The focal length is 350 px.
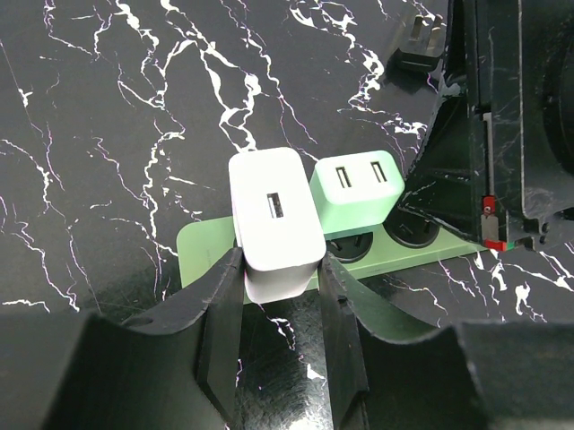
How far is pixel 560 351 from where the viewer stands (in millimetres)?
33

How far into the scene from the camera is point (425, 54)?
10.97 inches

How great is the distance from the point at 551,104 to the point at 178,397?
0.406 feet

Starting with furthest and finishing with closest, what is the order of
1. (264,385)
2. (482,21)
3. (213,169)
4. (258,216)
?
1. (213,169)
2. (264,385)
3. (258,216)
4. (482,21)

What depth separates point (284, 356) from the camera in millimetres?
204

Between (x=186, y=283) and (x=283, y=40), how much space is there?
0.719 feet

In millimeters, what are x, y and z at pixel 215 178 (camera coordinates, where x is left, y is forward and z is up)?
(49, 239, 27)

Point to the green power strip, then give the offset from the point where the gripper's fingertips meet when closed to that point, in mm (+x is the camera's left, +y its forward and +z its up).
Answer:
(204, 246), offset (43, 41, 4)

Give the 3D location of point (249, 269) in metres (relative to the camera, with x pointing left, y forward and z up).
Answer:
(0.015, 0.132, -0.019)

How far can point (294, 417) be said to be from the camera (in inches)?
7.61

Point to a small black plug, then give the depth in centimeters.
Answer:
(419, 43), 28.4 centimeters

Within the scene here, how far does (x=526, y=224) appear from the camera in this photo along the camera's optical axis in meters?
0.114

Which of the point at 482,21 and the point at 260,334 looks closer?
the point at 482,21

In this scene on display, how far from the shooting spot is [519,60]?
3.88 inches

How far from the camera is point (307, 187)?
145 mm

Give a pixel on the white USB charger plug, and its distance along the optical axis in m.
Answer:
(273, 215), 0.138 m

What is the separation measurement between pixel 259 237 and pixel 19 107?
220 mm

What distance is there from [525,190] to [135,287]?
19.8cm

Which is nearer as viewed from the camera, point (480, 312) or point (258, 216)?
point (258, 216)

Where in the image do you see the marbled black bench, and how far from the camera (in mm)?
(108, 116), 245 mm

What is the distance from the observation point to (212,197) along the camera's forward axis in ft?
0.765

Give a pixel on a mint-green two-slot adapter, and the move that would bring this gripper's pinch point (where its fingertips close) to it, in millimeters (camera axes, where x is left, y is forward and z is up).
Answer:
[357, 186], offset (-33, 11, 34)
